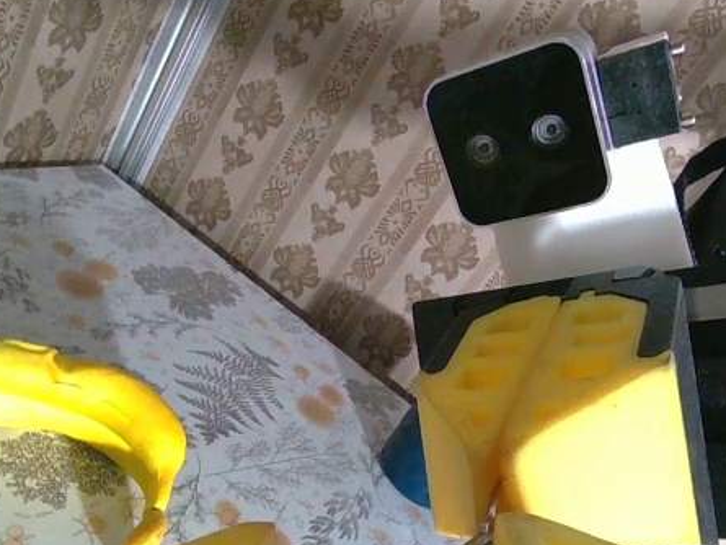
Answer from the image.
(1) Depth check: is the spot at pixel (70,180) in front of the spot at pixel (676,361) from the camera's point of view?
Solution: No
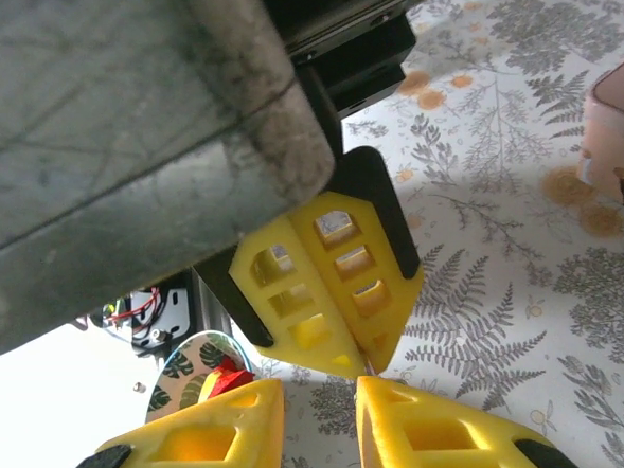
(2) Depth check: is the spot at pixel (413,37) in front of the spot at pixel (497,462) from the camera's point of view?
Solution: No
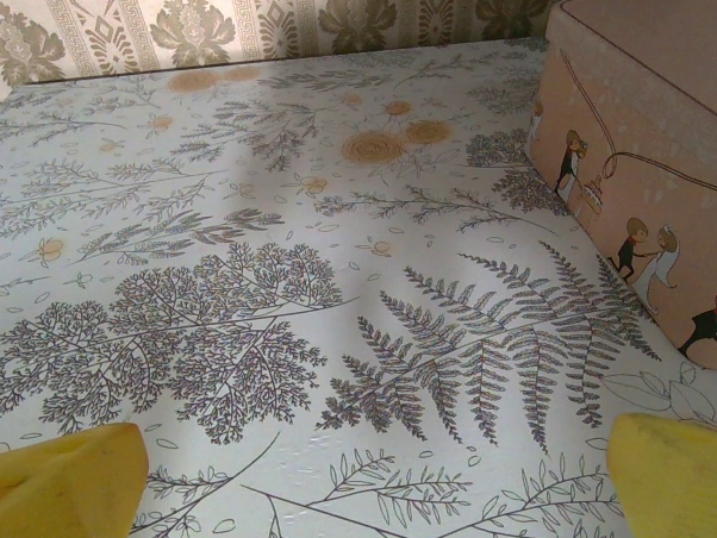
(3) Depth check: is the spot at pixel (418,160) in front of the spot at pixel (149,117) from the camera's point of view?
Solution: Yes
